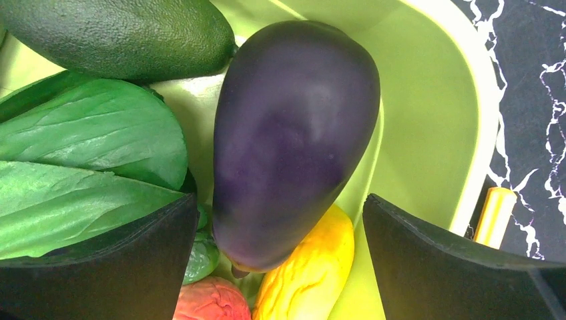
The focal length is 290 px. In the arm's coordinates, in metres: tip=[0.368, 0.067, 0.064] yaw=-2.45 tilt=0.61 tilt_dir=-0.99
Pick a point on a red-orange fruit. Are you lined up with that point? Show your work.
Red-orange fruit: pixel (209, 302)
Going straight down, the gripper lands at: (279, 199)
Offset right in the picture ≈ -0.039 m
Offset up in the picture ≈ -0.060 m
Picture right, in the arm's axes = (cos(yaw), sin(yaw)) = (cos(-2.45), sin(-2.45)) = (-0.770, -0.638)
Picture up, in the arm's axes = (-sin(yaw), cos(yaw)) = (0.638, -0.770)
Move = offset right * picture right + offset up * picture up = -0.039 * (-0.770, -0.638) + (-0.060) * (0.638, -0.770) = (-0.008, 0.071) m
New position = tip + move = (0.368, 0.067) + (-0.008, 0.071) = (0.360, 0.138) m
Distance to move = sqrt((-0.008)^2 + 0.071^2) = 0.071 m
Lined up (within 0.02 m)? 0.071 >= 0.02, so no
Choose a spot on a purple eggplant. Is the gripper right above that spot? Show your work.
Purple eggplant: pixel (294, 140)
Going straight down, the gripper lands at: (279, 199)
Offset right in the picture ≈ 0.003 m
Offset up in the picture ≈ 0.038 m
Picture right, in the arm's axes = (cos(yaw), sin(yaw)) = (cos(-2.45), sin(-2.45)) = (-0.770, -0.638)
Picture up, in the arm's axes = (-sin(yaw), cos(yaw)) = (0.638, -0.770)
Move = offset right * picture right + offset up * picture up = 0.003 * (-0.770, -0.638) + 0.038 * (0.638, -0.770) = (0.022, -0.031) m
New position = tip + move = (0.368, 0.067) + (0.022, -0.031) = (0.390, 0.036) m
Distance to move = sqrt(0.022^2 + (-0.031)^2) = 0.038 m
Lined up (within 0.02 m)? 0.038 >= 0.02, so no
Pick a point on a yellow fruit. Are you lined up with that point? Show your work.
Yellow fruit: pixel (310, 273)
Going straight down, the gripper lands at: (279, 199)
Offset right in the picture ≈ 0.018 m
Offset up in the picture ≈ -0.047 m
Picture right, in the arm's axes = (cos(yaw), sin(yaw)) = (cos(-2.45), sin(-2.45)) = (-0.770, -0.638)
Picture up, in the arm's axes = (-sin(yaw), cos(yaw)) = (0.638, -0.770)
Move = offset right * picture right + offset up * picture up = 0.018 * (-0.770, -0.638) + (-0.047) * (0.638, -0.770) = (-0.044, 0.025) m
New position = tip + move = (0.368, 0.067) + (-0.044, 0.025) = (0.324, 0.092) m
Distance to move = sqrt((-0.044)^2 + 0.025^2) = 0.051 m
Lined up (within 0.02 m)? 0.051 >= 0.02, so no
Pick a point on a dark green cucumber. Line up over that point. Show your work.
Dark green cucumber: pixel (121, 37)
Going straight down, the gripper lands at: (279, 199)
Offset right in the picture ≈ -0.064 m
Offset up in the picture ≈ 0.076 m
Picture right, in the arm's axes = (cos(yaw), sin(yaw)) = (cos(-2.45), sin(-2.45)) = (-0.770, -0.638)
Picture up, in the arm's axes = (-sin(yaw), cos(yaw)) = (0.638, -0.770)
Move = offset right * picture right + offset up * picture up = -0.064 * (-0.770, -0.638) + 0.076 * (0.638, -0.770) = (0.098, -0.018) m
New position = tip + move = (0.368, 0.067) + (0.098, -0.018) = (0.466, 0.049) m
Distance to move = sqrt(0.098^2 + (-0.018)^2) = 0.100 m
Lined up before moving (within 0.02 m)? 0.100 >= 0.02, so no
